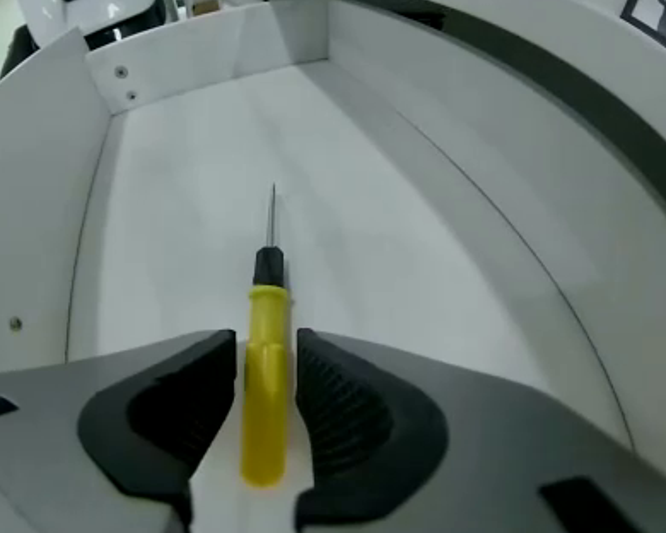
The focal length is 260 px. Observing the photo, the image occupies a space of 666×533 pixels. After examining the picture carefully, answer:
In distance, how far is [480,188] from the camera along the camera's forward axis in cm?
18.7

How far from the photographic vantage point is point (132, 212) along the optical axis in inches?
6.00

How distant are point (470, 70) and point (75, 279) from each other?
0.309m

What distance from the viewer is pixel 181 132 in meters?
0.195

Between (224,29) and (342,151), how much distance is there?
206 mm

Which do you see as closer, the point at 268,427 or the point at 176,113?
the point at 268,427

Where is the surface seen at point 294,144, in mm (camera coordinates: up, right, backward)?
(101, -29, -198)

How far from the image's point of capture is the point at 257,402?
0.112m

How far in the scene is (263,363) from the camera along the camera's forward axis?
0.116 metres

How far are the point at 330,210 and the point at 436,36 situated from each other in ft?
0.508

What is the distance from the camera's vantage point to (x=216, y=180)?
173 mm

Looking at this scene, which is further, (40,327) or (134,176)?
(134,176)

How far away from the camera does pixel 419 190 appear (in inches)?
7.35

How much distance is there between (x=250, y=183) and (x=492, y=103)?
6.98 inches

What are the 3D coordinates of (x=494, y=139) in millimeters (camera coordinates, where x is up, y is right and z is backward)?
(78, 114, -156)

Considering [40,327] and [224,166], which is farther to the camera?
[224,166]

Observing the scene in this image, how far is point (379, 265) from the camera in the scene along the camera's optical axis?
15.8cm
